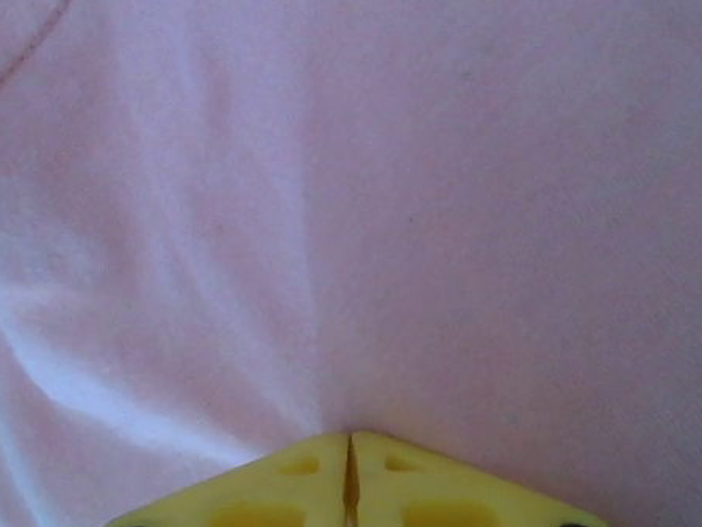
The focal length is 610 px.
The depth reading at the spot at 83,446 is 0.127 meters.
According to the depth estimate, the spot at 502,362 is 0.082 meters from the camera.
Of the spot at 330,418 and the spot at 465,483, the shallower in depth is the spot at 465,483.
